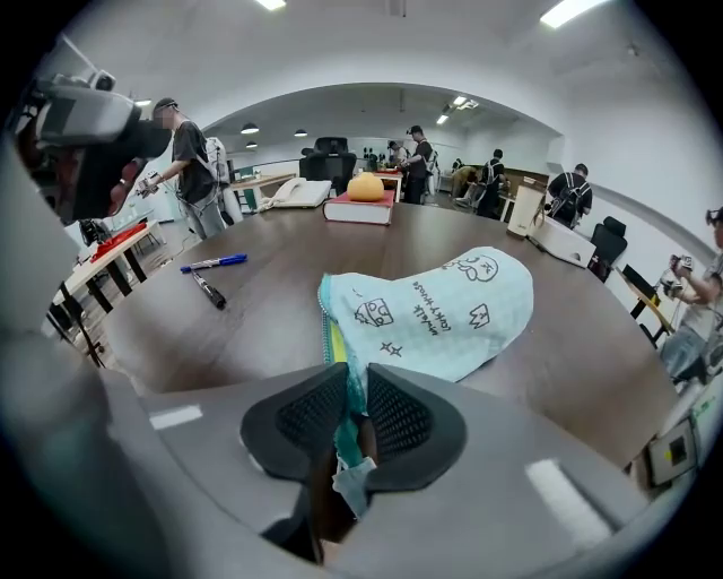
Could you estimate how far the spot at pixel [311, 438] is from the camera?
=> 6.7 cm
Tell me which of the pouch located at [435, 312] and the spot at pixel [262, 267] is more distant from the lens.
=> the spot at pixel [262, 267]
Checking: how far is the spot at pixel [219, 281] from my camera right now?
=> 21.4 cm
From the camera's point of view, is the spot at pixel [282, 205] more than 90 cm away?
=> no
